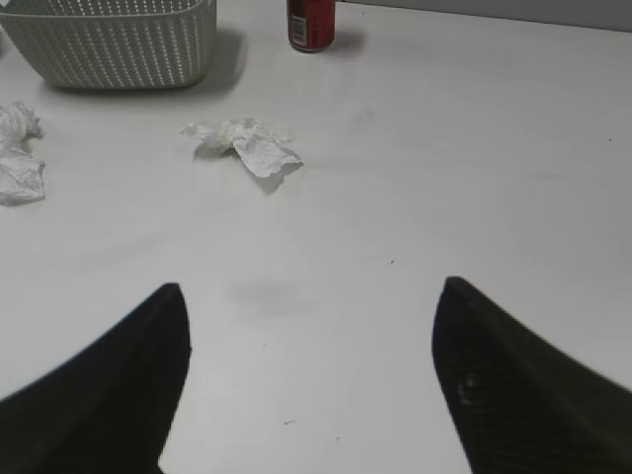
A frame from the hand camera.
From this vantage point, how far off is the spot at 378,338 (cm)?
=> 34 centimeters
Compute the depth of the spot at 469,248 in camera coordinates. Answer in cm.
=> 39 centimeters
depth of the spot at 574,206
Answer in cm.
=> 42 centimeters
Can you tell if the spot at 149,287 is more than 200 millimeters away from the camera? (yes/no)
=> yes
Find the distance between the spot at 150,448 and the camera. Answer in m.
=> 0.10 meters
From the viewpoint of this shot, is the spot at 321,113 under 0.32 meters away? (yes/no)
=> no
